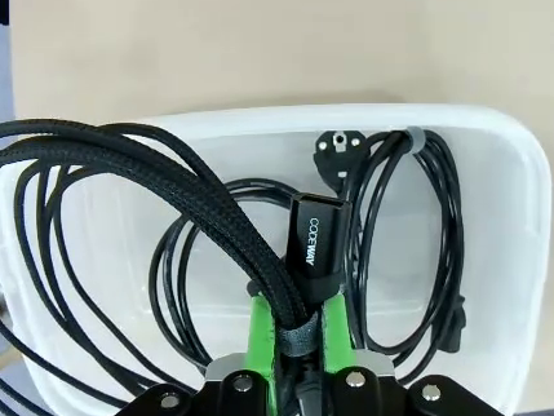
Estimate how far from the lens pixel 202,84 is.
33.4 cm.
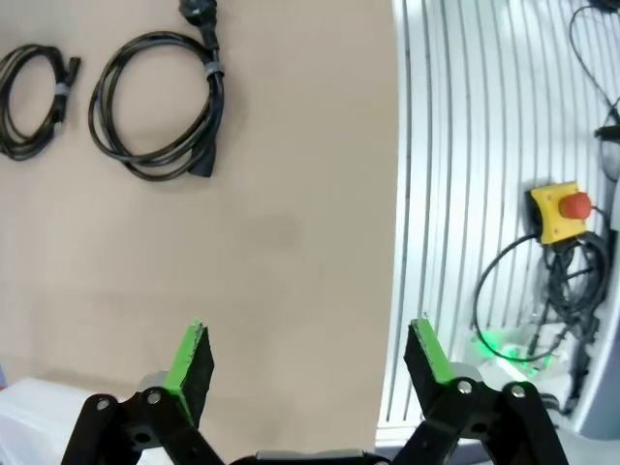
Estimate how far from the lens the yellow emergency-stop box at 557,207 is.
40.8 cm.
